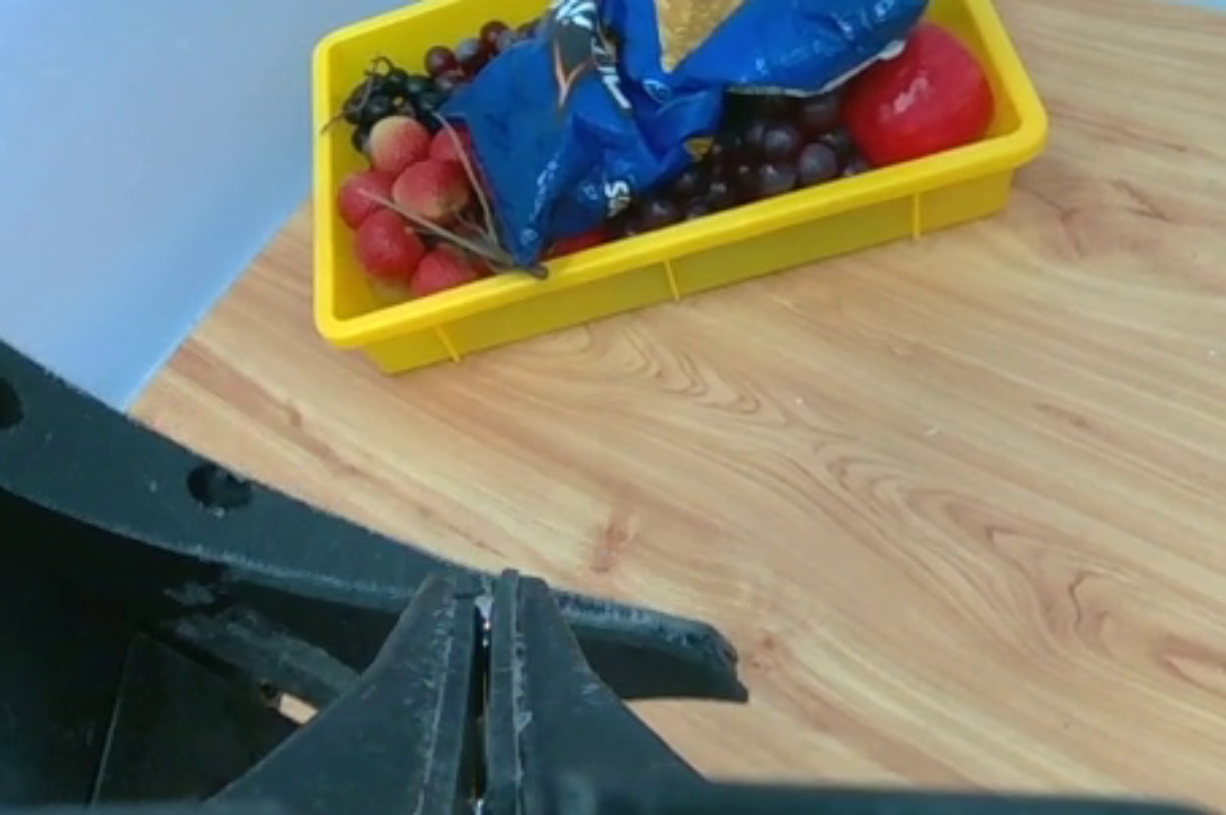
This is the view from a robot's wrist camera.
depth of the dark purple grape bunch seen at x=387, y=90 Looking through the camera, the dark purple grape bunch seen at x=387, y=90 is about 0.721 metres away.
